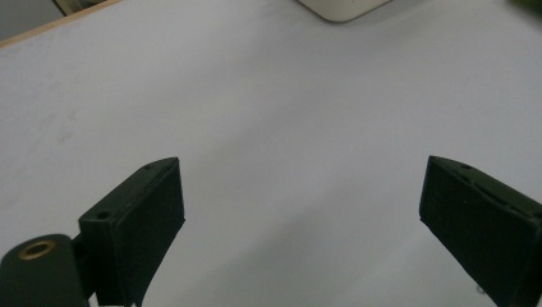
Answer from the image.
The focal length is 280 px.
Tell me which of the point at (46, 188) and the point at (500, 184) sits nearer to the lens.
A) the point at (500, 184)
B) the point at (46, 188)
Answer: A
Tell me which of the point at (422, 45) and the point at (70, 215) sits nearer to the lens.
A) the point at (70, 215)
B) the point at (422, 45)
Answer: A
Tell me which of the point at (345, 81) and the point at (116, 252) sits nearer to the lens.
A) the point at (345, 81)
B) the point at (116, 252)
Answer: B
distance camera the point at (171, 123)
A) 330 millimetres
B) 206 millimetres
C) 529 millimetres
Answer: B
